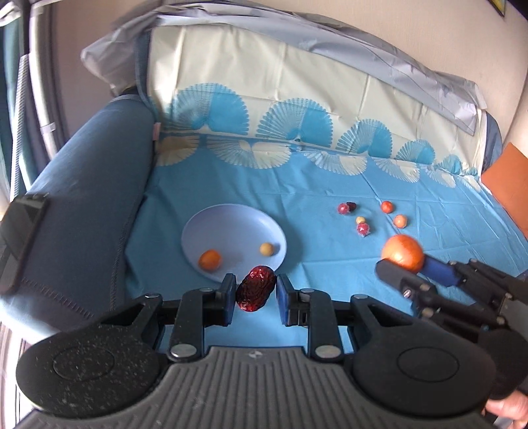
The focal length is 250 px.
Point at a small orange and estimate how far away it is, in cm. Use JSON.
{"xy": [209, 260], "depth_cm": 41.5}
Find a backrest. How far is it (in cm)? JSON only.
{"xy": [264, 66], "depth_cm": 64.3}
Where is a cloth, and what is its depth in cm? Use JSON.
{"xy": [330, 184], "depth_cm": 70.3}
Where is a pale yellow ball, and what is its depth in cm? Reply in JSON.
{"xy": [266, 248], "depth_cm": 46.5}
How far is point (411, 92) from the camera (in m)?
0.734
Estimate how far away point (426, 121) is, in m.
0.829
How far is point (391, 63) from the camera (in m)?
0.671
